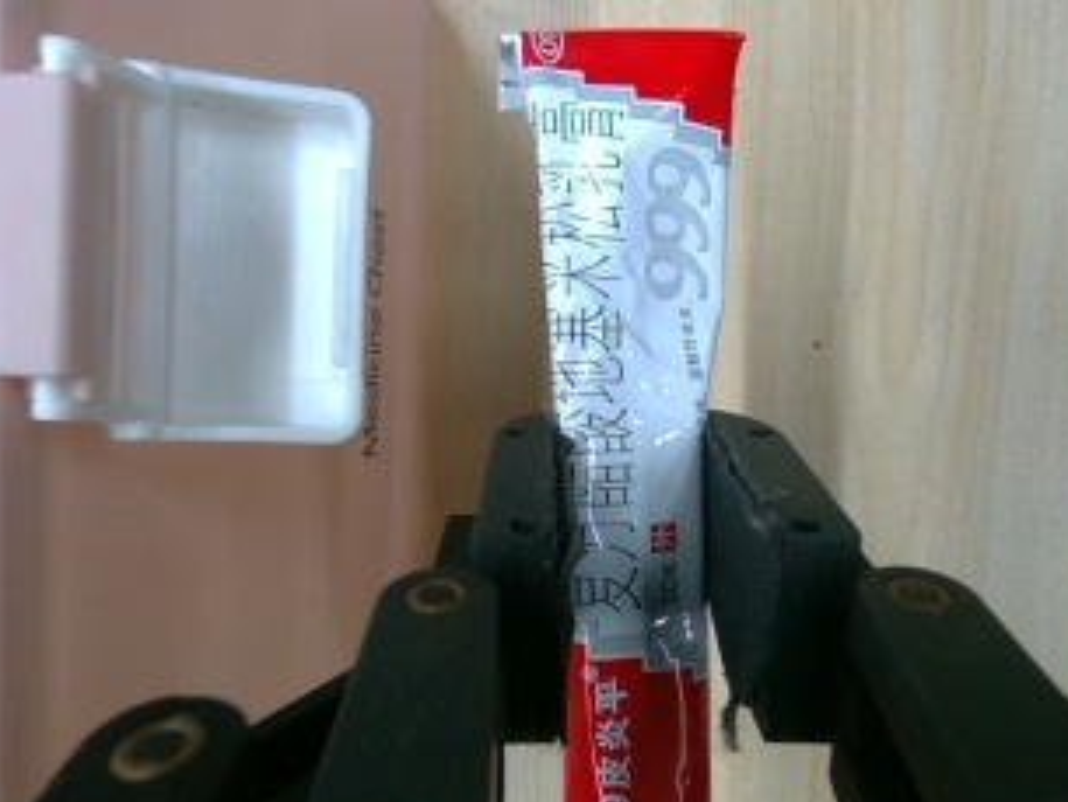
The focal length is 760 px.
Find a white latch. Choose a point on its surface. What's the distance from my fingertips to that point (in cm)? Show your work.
Where the fingertips would meet: at (634, 472), depth ≈ 11.4 cm
White latch: at (169, 194), depth ≈ 9.2 cm
Forward = object depth - fingertip depth = 9.2 - 11.4 = -2.2 cm
Right of the fingertips ≈ -5.9 cm
Down from the fingertips ≈ -3.5 cm
Straight-line distance = √(forward² + right² + down²) = √((-2.2)² + (-5.9)² + (-3.5)²) = 7.2 cm
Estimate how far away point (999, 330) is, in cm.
17.7
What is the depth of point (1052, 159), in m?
0.174
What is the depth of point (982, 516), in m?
0.178
